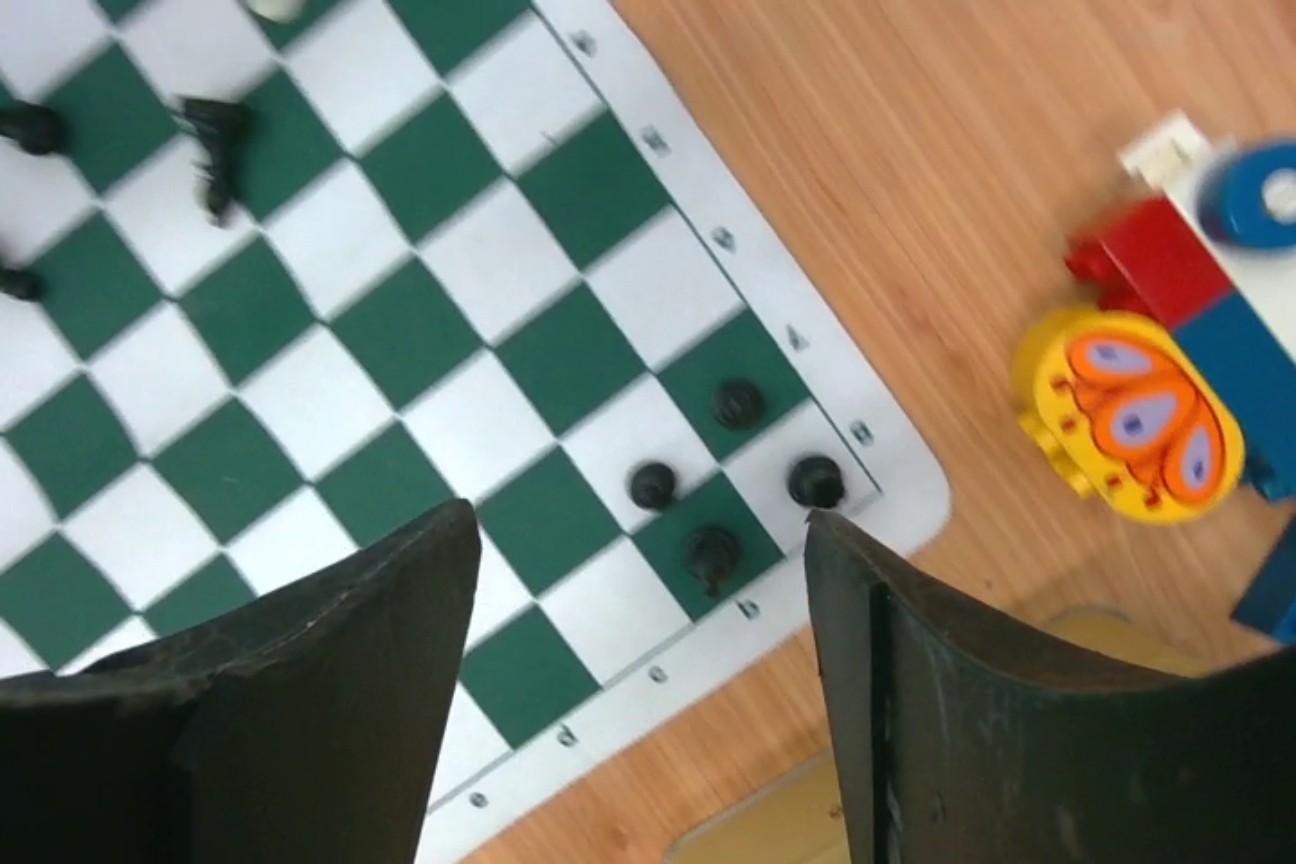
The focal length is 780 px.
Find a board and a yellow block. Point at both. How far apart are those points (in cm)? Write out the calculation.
Board: at (472, 305), depth ≈ 24.4 cm
Yellow block: at (1129, 423), depth ≈ 21.1 cm
Difference in the image plane ≈ 19.2 cm
Depth difference = 24.4 - 21.1 = 3.3 cm
Straight-line distance = √(difference in the image plane² + depth difference²) = √(19.2² + 3.3²) = 19.5 cm
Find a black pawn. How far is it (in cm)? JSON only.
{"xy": [27, 125], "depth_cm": 23.3}
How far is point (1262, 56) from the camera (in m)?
0.235
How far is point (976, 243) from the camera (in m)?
0.241
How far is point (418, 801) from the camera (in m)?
0.116
